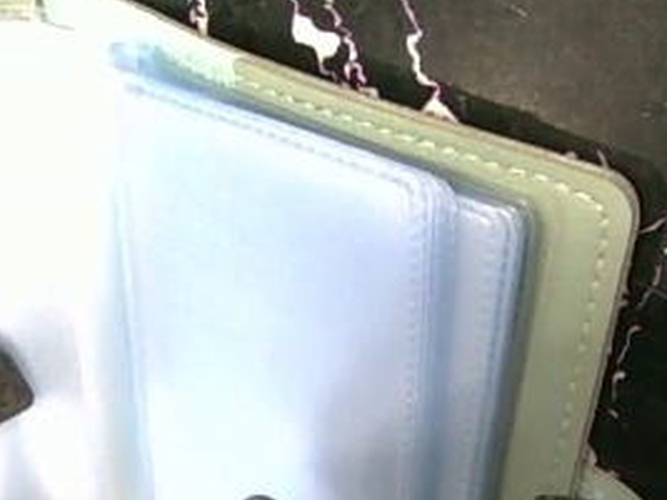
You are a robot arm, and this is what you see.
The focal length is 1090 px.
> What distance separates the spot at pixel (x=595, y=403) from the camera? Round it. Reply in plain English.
The depth of the spot at pixel (x=595, y=403) is 14 cm.
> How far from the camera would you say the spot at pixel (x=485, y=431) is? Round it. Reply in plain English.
The range from the camera to the spot at pixel (x=485, y=431) is 14 cm.
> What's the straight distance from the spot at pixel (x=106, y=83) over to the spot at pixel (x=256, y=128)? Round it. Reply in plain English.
The spot at pixel (x=106, y=83) and the spot at pixel (x=256, y=128) are 3 cm apart.
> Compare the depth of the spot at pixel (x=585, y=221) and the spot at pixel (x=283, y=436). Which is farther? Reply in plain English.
Out of the spot at pixel (x=585, y=221) and the spot at pixel (x=283, y=436), the one further from the camera is the spot at pixel (x=283, y=436).
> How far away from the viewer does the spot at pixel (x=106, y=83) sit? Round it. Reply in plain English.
Relative to the camera, the spot at pixel (x=106, y=83) sits at a depth of 16 cm.
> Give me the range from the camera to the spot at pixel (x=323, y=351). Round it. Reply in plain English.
Measured from the camera, the spot at pixel (x=323, y=351) is 16 cm away.
